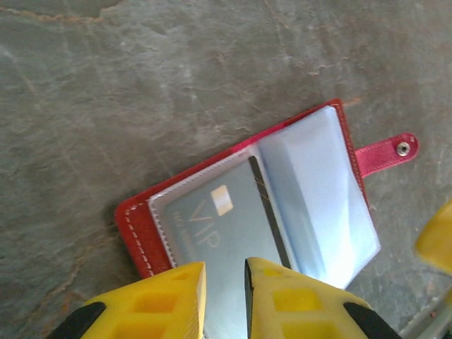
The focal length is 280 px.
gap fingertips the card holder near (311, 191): 75mm
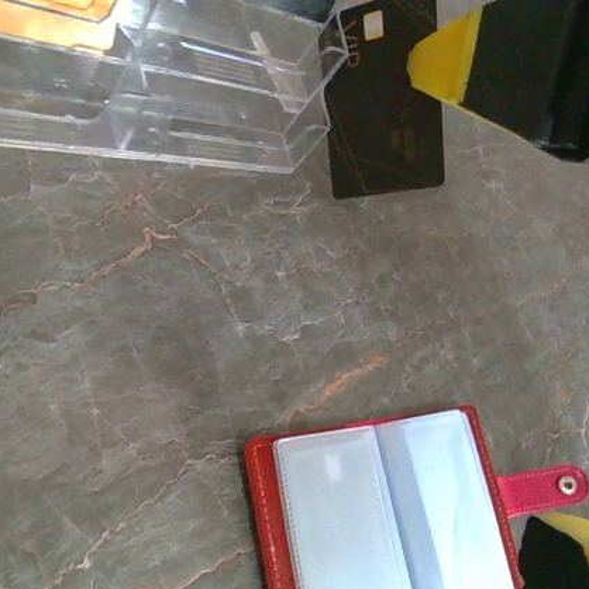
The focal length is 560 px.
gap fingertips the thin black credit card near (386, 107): 222mm
